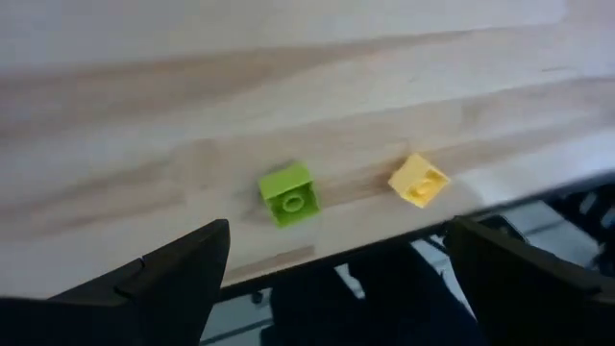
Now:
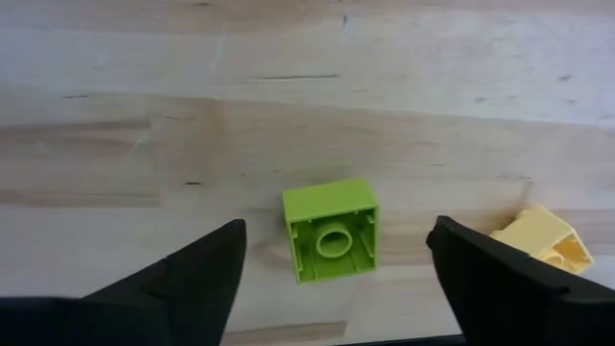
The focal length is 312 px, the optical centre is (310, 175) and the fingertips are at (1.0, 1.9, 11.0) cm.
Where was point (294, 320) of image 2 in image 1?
[281, 251]
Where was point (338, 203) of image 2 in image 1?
[290, 182]
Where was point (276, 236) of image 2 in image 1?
[258, 205]
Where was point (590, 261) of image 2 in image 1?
[447, 180]
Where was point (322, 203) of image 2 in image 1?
[281, 184]
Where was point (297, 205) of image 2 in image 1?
[268, 187]
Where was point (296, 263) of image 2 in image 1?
[274, 219]
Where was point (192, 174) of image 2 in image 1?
[201, 181]
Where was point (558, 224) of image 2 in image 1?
[423, 164]
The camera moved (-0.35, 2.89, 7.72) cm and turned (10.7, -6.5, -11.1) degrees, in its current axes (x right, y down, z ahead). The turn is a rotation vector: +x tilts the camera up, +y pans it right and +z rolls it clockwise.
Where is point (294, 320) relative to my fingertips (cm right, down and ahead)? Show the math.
In image 1: (281, 251)
Lens distortion: small
Corrected for the turn = (281, 251) rotated by (-10.7, 6.5, 11.1) degrees = (295, 311)
Parallax in y = 311 - 320 = -9 px, too small to triangulate
Depth ≈ 16.6 cm
Right of the camera = (x - centre x) × depth / focal length = (294 - 310) × 16.6 / 312 = -0.9 cm
Down from the camera = (y - centre y) × depth / focal length = (320 - 175) × 16.6 / 312 = 7.7 cm
Offset = (right, down, depth) - fingertips = (-0.9, 7.7, 16.6) - (1.0, 1.9, 11.0) = (-1.9, 5.8, 5.6) cm
Between the fingers? no
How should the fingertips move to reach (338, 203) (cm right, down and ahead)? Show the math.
In image 1: (290, 182)
Lens distortion: small
Corrected for the turn = (290, 182) rotated by (-10.7, 6.5, 11.1) degrees = (319, 240)
Parallax in y = 240 - 203 = 37 px
Pixels from centre = 240 - 175 = 65 px
Depth = (focal length × move down - pixels from centre × move ahead) / parallax = (312 × 2.89 - 65 × 7.72) / 37 = (901.68 - 501.8) / 37 = 399.88 / 37 = 10.8 cm
Right of the camera = (x - centre x) × depth / focal length = (338 - 310) × 10.8 / 312 = 1.0 cm
Down from the camera = (y - centre y) × depth / focal length = (203 - 175) × 10.8 / 312 = 1.0 cm
Offset = (right, down, depth) - fingertips = (1.0, 1.0, 10.8) - (1.0, 1.9, 11.0) = (0.0, -0.9, -0.2) cm
Between the fingers? yes
